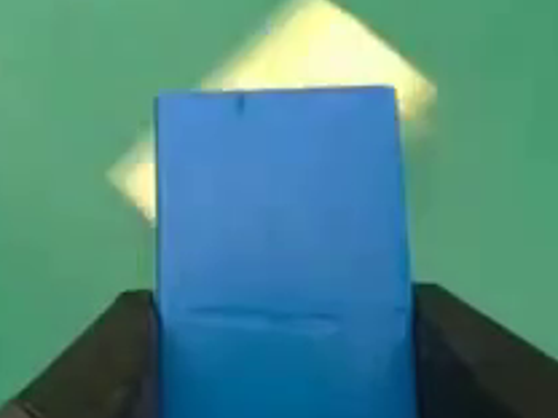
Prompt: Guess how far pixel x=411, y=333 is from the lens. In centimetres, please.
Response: 9.7 cm

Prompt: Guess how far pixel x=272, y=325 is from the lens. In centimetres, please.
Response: 9.4 cm

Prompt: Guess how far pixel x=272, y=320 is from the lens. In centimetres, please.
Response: 9.4 cm

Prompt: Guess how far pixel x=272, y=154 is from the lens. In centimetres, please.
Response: 9.8 cm

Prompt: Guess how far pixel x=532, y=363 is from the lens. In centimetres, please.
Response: 8.6 cm

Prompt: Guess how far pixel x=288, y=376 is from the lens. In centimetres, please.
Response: 9.3 cm

